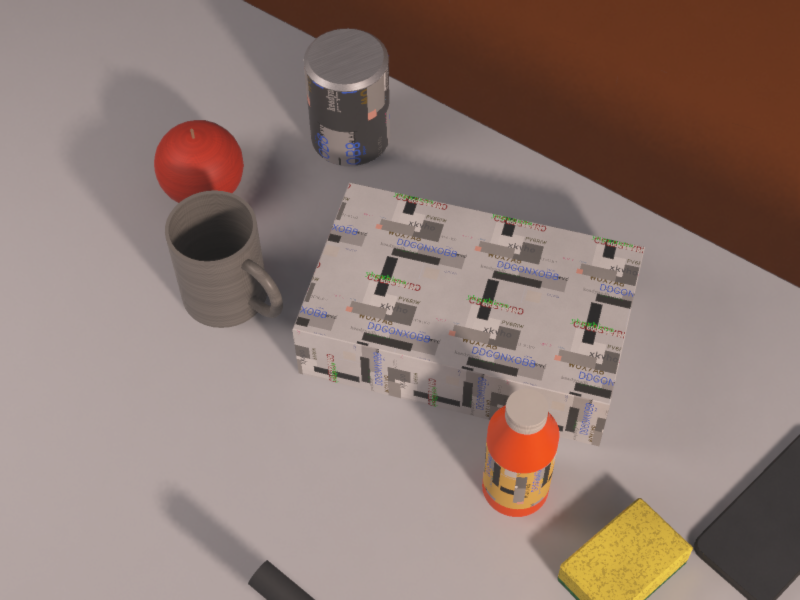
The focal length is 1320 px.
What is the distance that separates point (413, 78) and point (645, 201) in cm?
48.8

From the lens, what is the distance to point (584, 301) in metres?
1.05

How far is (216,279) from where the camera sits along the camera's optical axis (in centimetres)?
106.6

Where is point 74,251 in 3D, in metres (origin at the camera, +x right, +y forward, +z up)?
(-0.289, 1.172, 0.043)

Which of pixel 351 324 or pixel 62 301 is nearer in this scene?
pixel 351 324

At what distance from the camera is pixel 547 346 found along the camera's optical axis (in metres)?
1.03

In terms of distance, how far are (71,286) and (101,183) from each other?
0.12 m

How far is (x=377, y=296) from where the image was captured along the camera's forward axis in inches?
41.68

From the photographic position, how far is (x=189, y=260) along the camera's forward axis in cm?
105.0

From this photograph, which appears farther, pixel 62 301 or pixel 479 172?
pixel 479 172

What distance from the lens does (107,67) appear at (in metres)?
1.29

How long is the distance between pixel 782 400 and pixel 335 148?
1.467 ft

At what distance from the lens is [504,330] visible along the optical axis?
40.94 inches

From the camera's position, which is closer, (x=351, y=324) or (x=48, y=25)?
(x=351, y=324)

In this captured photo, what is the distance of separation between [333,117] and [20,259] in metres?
0.30

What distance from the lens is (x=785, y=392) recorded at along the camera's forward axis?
1.09 meters

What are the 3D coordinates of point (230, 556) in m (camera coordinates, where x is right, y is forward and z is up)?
(-0.130, 1.013, -0.196)
